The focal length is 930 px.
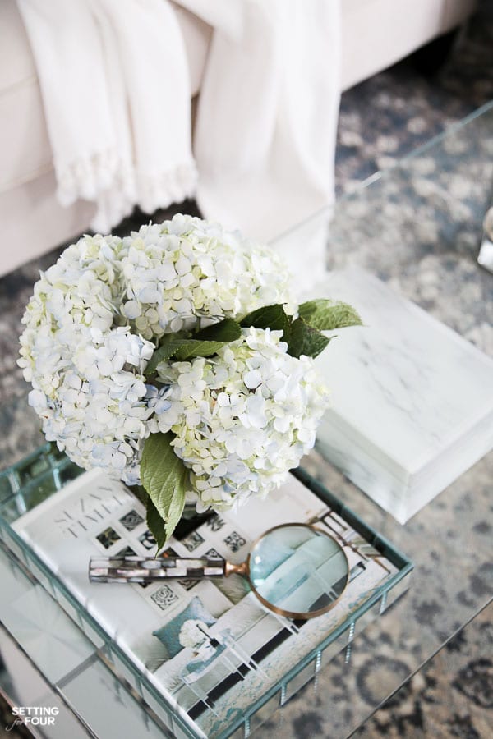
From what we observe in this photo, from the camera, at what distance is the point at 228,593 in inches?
37.3

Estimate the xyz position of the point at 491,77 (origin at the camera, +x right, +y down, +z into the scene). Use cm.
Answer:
(56, -67, 213)

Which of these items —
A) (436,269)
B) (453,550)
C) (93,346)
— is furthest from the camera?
(436,269)

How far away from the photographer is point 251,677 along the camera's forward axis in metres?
0.89

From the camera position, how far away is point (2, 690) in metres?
1.02

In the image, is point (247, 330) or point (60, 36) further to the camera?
point (60, 36)

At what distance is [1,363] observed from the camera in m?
1.55

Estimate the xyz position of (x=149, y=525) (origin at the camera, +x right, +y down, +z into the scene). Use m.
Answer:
(-0.09, 0.14, 0.82)

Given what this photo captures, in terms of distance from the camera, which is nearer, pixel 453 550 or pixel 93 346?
pixel 93 346

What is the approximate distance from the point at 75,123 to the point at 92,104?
5 centimetres

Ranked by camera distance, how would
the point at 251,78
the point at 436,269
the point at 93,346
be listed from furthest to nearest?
the point at 251,78, the point at 436,269, the point at 93,346

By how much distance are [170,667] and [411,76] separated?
5.36 feet

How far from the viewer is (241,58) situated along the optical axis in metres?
1.55

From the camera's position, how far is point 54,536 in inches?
39.2

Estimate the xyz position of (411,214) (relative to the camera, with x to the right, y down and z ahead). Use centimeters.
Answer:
(24, -23, 136)

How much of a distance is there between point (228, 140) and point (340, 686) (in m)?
1.07

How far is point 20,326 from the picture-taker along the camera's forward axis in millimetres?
1603

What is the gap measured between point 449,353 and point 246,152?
731mm

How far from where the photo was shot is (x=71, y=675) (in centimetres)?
92

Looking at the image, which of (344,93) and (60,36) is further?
(344,93)

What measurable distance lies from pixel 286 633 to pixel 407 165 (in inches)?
30.2

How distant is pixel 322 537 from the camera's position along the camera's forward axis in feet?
3.22

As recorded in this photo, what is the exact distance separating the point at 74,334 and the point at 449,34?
5.56 ft
